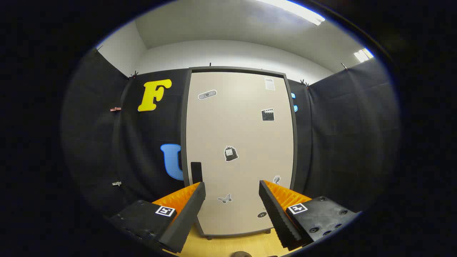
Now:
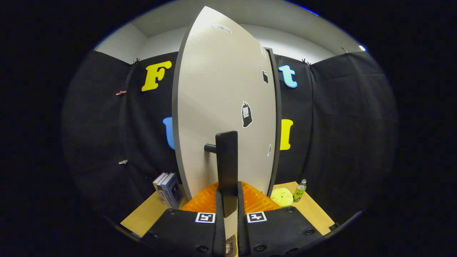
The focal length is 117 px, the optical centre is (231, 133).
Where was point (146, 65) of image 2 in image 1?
[144, 81]
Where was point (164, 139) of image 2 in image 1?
[162, 166]
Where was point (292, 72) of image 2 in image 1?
[293, 96]
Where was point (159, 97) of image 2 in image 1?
[157, 120]
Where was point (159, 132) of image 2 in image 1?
[156, 158]
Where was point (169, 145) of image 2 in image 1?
[167, 172]
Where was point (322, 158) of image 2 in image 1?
[322, 178]
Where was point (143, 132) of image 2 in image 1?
[139, 156]
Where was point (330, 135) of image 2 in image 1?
[329, 155]
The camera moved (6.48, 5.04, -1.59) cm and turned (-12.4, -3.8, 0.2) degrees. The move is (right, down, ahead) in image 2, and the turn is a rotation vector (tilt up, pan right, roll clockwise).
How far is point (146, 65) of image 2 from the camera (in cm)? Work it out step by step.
In image 1: (144, 81)
Lens distortion: too large to triangulate
Depth by eye ≈ 63.6 cm
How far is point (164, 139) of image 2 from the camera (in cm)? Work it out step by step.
In image 1: (162, 166)
Lens distortion: too large to triangulate
Depth by eye ≈ 76.1 cm
